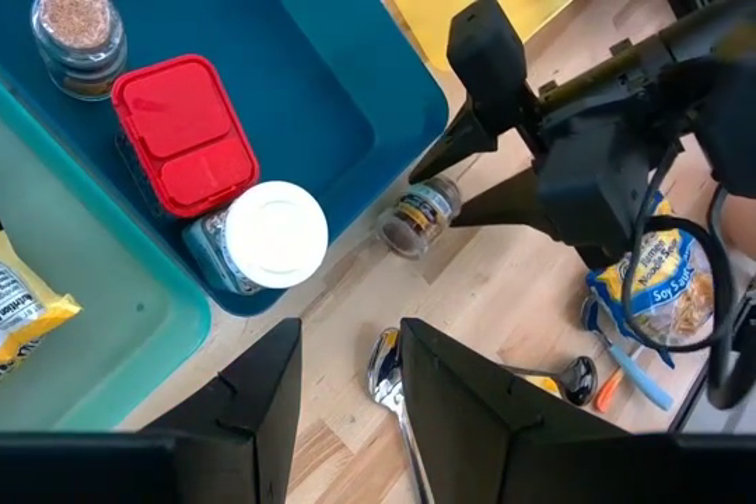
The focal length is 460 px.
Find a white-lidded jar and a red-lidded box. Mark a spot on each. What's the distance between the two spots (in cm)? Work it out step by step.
White-lidded jar: at (258, 244), depth ≈ 18.0 cm
Red-lidded box: at (179, 123), depth ≈ 19.3 cm
Offset across the image ≈ 6.3 cm
Depth offset = 19.3 - 18.0 = 1.3 cm
Distance = √(offset across the image² + depth offset²) = √(6.3² + 1.3²) = 6.4 cm
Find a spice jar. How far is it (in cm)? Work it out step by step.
Pixel: (413, 221)
Edge pixels: (390, 247), (454, 182)
Apparent size = √((454 - 390)² + (247 - 182)²) = 91 px
Physical size ≈ 6.3 cm
Depth = focal length · physical size / apparent size = 460 · 6.3 / 91 = 31.8 cm
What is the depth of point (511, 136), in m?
0.385
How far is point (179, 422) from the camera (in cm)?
6.0
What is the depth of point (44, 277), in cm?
24.6
